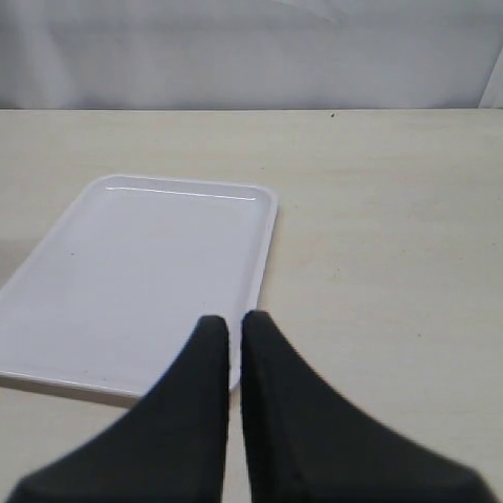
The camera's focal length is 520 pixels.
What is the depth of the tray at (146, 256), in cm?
43.5
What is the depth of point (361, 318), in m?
0.380
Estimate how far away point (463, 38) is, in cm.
64.0
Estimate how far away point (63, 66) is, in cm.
70.5
